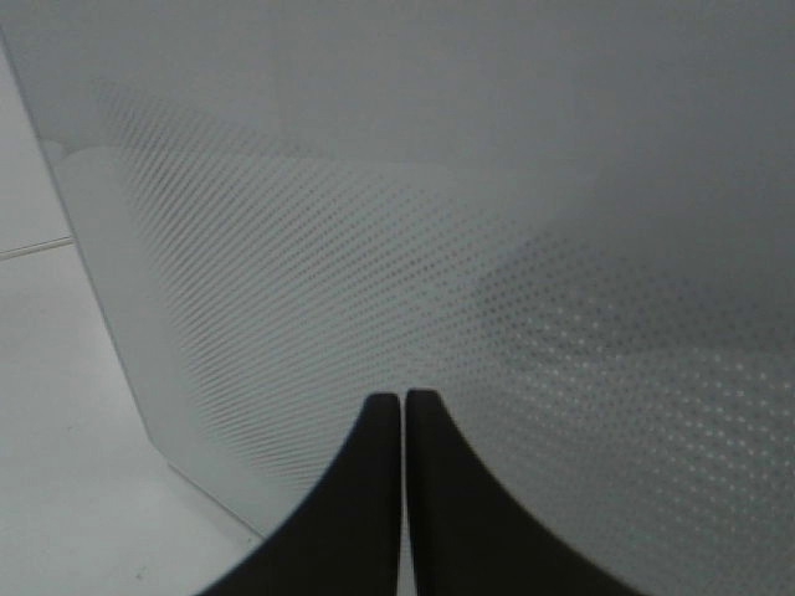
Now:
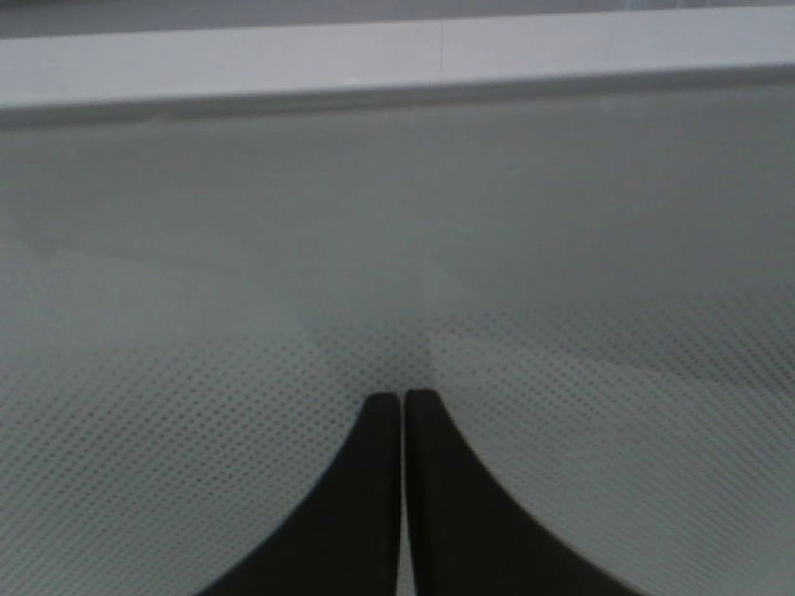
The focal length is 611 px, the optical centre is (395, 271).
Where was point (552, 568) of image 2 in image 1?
on the gripper
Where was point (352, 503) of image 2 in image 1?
on the gripper
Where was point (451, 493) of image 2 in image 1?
on the gripper
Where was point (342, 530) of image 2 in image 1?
on the gripper
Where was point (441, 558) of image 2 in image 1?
on the gripper
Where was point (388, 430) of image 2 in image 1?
on the gripper
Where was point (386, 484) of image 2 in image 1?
on the gripper
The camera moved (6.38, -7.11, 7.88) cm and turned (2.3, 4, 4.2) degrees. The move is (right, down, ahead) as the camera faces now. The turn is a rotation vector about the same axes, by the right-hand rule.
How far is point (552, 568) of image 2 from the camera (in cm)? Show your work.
Same point in image 1: it moves with the camera, so can't triangulate
Depth ≈ 6.5 cm
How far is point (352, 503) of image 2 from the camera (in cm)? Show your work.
Same point in image 1: it moves with the camera, so can't triangulate
Depth ≈ 8.0 cm
